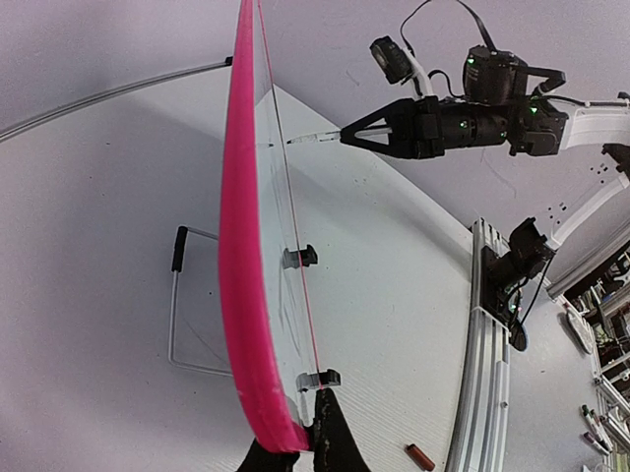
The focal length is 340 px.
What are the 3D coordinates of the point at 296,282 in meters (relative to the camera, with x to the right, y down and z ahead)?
(-0.012, 0.062, 0.394)

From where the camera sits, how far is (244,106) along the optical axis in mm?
67

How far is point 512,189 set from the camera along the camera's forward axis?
670mm

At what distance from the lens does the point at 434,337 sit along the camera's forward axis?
445mm

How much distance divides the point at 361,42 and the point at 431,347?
622mm

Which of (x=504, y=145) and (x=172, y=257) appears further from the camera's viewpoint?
(x=504, y=145)

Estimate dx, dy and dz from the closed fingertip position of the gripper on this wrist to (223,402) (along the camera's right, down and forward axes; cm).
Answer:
(-7.6, 10.6, 17.9)

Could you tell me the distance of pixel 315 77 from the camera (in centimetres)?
74.2

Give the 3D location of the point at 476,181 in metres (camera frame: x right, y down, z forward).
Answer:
(0.393, -0.112, 0.701)

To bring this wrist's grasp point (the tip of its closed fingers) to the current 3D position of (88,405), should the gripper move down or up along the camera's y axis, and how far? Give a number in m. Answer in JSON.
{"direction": "down", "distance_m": 0.094}

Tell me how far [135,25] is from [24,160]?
300 millimetres

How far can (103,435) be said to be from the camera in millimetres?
203

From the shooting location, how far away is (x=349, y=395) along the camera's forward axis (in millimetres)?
330

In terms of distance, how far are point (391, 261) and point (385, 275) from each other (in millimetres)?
37

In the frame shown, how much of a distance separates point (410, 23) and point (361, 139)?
1.422 feet

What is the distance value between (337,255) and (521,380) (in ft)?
1.305

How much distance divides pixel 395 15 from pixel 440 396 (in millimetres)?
703

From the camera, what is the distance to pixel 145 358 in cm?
26.4

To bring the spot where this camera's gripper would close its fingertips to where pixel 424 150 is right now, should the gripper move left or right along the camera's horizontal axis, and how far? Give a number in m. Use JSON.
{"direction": "right", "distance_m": 0.123}

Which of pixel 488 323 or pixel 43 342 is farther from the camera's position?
pixel 488 323

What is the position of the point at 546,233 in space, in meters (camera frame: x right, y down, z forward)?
(0.428, 0.006, 0.492)

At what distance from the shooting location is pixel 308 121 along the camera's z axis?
27.23 inches

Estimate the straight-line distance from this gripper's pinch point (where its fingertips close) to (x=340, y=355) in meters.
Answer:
0.282

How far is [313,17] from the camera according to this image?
664 millimetres

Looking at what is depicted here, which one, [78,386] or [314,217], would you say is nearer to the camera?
[78,386]

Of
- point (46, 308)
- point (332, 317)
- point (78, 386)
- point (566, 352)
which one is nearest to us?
point (78, 386)

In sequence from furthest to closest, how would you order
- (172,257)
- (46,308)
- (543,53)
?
(543,53)
(172,257)
(46,308)
